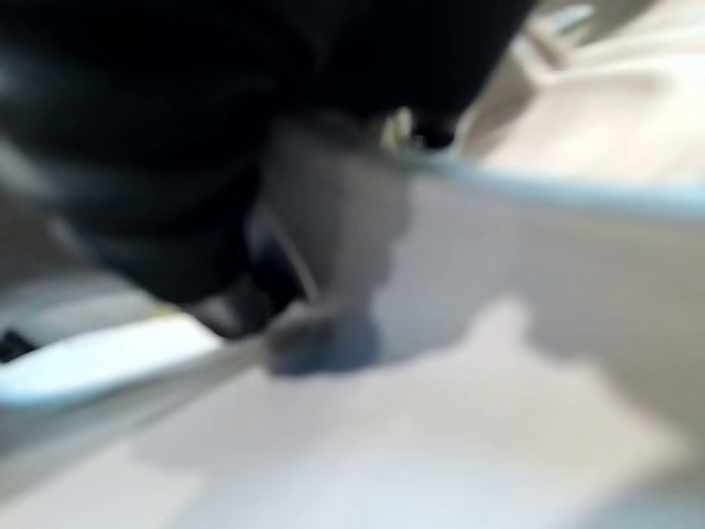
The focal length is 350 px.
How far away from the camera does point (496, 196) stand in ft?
0.311

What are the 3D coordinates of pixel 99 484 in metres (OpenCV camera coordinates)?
(-0.077, 0.066, 0.113)

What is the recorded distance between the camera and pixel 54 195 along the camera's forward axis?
66 mm

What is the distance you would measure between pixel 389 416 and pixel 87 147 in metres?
0.103

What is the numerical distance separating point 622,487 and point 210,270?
0.118 metres

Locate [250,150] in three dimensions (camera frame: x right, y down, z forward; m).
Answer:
(-0.019, -0.029, 0.078)

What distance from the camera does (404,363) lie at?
11.8cm

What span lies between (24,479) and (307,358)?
102mm

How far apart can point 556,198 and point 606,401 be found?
56 millimetres

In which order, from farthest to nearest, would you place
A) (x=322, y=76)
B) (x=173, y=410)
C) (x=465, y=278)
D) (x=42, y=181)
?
(x=173, y=410) > (x=465, y=278) > (x=322, y=76) > (x=42, y=181)

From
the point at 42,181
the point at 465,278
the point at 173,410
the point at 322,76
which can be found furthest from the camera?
the point at 173,410

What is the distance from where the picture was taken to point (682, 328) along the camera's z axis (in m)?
0.086

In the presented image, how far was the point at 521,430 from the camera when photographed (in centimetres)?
9.8

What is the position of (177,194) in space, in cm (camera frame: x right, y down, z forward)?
(-3.4, -1.9, 7.4)

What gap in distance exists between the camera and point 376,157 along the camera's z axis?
10.0cm

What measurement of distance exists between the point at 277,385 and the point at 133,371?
0.187ft

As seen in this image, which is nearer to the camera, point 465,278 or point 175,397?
point 465,278

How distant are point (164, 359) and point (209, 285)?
0.056 meters

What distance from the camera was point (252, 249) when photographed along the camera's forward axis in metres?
0.111

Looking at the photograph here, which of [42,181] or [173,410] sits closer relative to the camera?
[42,181]

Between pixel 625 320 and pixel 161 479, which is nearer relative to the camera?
pixel 625 320

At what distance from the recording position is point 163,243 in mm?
83

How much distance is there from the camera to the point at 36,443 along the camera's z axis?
0.123m
